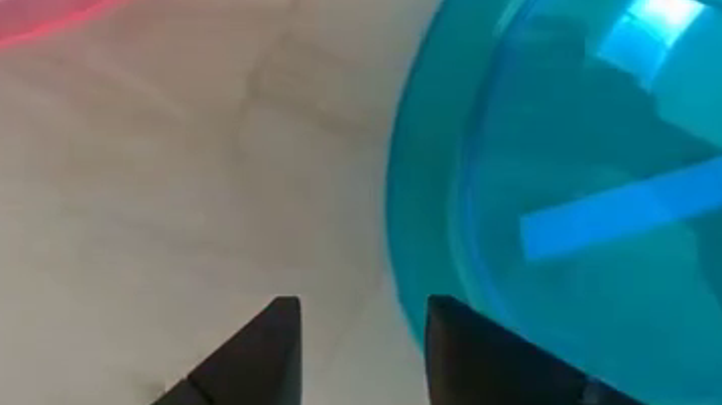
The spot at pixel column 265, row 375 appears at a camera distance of 7 cm.
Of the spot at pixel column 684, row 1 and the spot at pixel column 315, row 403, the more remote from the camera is the spot at pixel column 315, row 403.
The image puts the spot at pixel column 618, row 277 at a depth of 15 cm.
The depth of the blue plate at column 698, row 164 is 14 cm.
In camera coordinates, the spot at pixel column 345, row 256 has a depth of 14 cm.
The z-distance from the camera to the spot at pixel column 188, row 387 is 7 cm.
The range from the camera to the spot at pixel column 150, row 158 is 13 cm.
